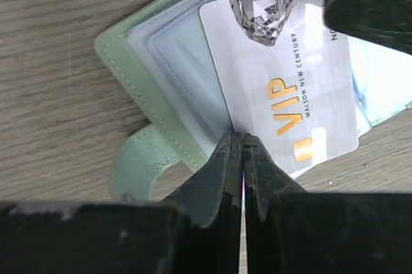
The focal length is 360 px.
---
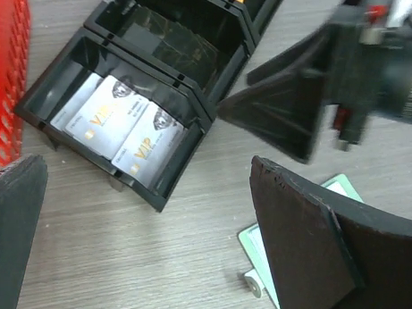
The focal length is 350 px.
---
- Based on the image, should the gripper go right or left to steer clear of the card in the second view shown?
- right
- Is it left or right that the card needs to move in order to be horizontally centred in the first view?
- left
